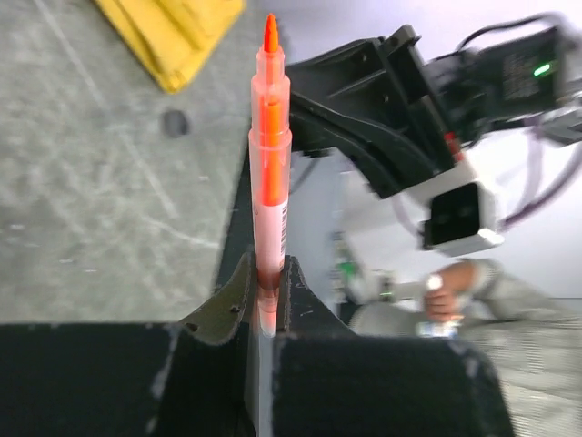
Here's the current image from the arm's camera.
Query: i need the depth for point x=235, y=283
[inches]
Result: 4.2 in.
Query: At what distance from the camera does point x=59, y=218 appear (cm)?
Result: 29.8 cm.
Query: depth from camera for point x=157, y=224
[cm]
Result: 40.3 cm.
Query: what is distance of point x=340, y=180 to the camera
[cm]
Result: 115.7 cm.
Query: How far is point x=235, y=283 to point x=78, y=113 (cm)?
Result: 30.0 cm.
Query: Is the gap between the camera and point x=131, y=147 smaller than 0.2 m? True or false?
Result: False.
